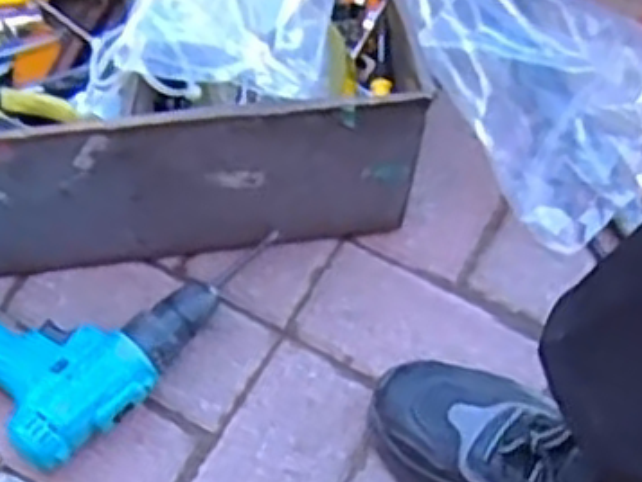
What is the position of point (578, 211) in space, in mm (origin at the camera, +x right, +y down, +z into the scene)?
(203, -22, 914)

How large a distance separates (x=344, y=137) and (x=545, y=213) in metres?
0.219

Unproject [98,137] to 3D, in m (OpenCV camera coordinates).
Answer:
(-0.147, -0.068, 0.736)

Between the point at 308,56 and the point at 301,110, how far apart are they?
0.054 metres

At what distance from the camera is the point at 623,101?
36.60 inches

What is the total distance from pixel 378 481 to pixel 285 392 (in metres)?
0.096

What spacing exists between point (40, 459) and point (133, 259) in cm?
17.8

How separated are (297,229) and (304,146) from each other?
0.109m

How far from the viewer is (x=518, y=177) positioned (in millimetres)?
925

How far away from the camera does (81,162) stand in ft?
2.460

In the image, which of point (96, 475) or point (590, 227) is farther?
point (590, 227)

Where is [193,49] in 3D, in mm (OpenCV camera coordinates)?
(-85, -125, 744)

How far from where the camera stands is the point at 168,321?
0.810 m

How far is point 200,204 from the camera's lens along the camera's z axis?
81.5 cm

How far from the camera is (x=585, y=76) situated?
91.1cm

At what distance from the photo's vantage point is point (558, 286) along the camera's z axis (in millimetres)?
902

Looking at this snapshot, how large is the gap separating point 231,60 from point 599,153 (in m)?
0.341

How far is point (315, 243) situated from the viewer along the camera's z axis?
2.966 ft

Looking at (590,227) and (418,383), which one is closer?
(418,383)

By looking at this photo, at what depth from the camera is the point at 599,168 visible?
0.925 metres
